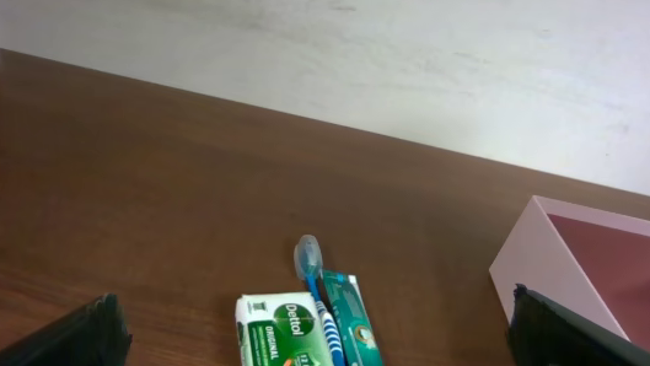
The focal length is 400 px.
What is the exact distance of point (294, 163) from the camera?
0.499m

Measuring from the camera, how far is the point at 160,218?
365 mm

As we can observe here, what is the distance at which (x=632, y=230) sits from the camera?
35.6 centimetres

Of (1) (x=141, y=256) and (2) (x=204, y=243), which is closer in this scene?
(1) (x=141, y=256)

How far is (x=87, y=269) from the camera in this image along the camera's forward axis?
0.300 meters

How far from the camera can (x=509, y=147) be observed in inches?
24.54

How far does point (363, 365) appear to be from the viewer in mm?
261

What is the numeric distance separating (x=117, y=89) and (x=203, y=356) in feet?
1.497

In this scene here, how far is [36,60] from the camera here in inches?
23.43

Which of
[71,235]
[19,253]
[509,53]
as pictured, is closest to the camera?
[19,253]

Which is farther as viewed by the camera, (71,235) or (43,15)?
(43,15)

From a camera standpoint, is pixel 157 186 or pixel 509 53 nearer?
pixel 157 186

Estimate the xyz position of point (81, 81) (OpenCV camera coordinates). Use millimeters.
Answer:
(-353, -147, 568)

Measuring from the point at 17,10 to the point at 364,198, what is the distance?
23.09 inches

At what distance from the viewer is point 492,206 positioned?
1.683 feet

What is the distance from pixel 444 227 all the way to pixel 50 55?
25.06 inches

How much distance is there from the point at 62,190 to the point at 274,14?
0.352 meters

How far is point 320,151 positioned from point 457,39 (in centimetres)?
24.6

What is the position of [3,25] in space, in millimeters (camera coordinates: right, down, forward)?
(-492, -241, 592)

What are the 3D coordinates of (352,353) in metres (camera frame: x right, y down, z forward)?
(0.018, 0.114, 0.270)

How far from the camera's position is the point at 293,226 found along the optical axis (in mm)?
396

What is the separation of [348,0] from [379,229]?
317 millimetres

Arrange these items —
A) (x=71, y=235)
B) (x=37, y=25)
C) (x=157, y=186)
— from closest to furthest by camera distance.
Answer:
(x=71, y=235) → (x=157, y=186) → (x=37, y=25)
